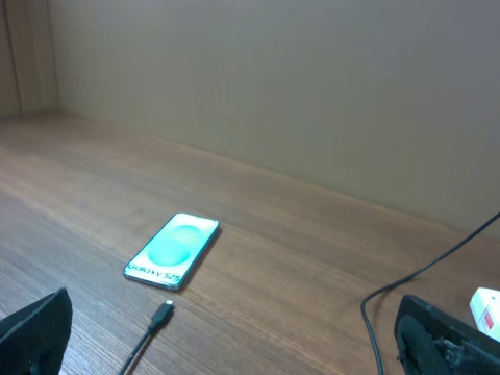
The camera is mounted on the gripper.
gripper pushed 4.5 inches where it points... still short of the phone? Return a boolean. True
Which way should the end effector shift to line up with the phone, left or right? left
